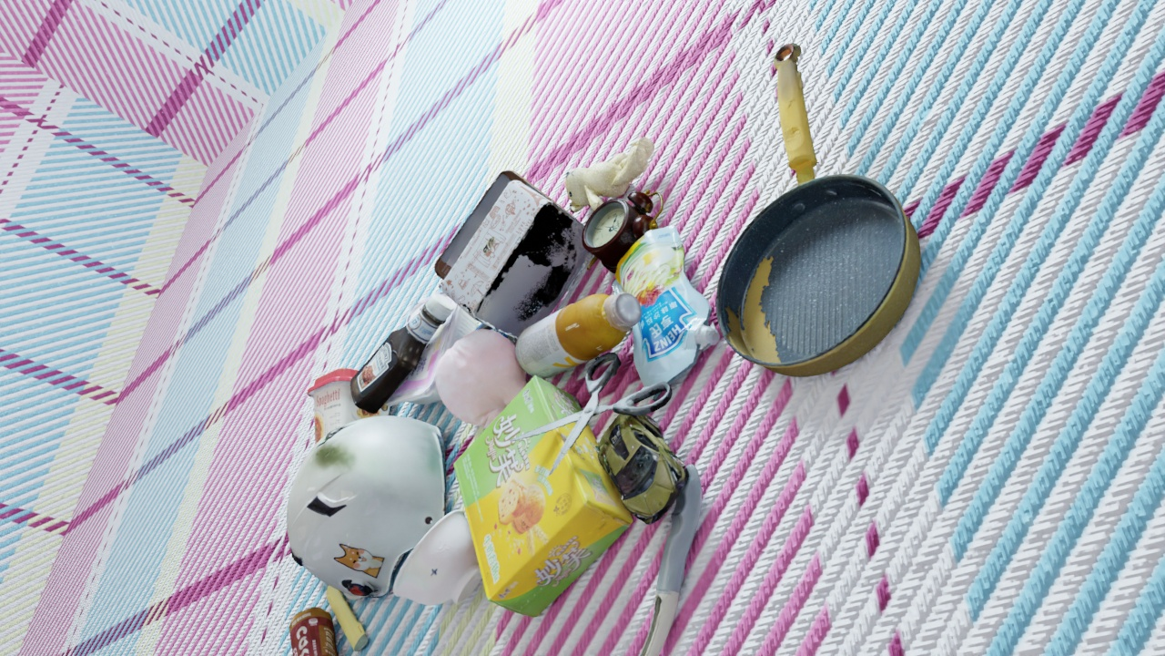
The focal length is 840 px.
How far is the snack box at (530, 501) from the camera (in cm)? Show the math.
Edges: (541, 378), (529, 615)
True span ≈ 25.7 cm
Apparent span = sqrt((541 - 529)^2 + (615 - 378)^2) = 237 px
Depth = focal length * true span / apparent span = 840 * 25.7 / 237 = 91.1 cm
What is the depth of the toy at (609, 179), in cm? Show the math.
Edges: (565, 189), (654, 148)
True span ≈ 12.7 cm
Apparent span = sqrt((654 - 565)^2 + (189 - 148)^2) = 98 px
Depth = focal length * true span / apparent span = 840 * 12.7 / 98 = 108.9 cm
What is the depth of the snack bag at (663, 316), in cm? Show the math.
Edges: (642, 235), (683, 375)
True span ≈ 15.9 cm
Apparent span = sqrt((683 - 642)^2 + (375 - 235)^2) = 146 px
Depth = focal length * true span / apparent span = 840 * 15.9 / 146 = 91.5 cm
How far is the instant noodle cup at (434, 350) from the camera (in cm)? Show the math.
Edges: (461, 306), (395, 405)
True span ≈ 17.4 cm
Apparent span = sqrt((461 - 395)^2 + (405 - 306)^2) = 119 px
Depth = focal length * true span / apparent span = 840 * 17.4 / 119 = 122.8 cm
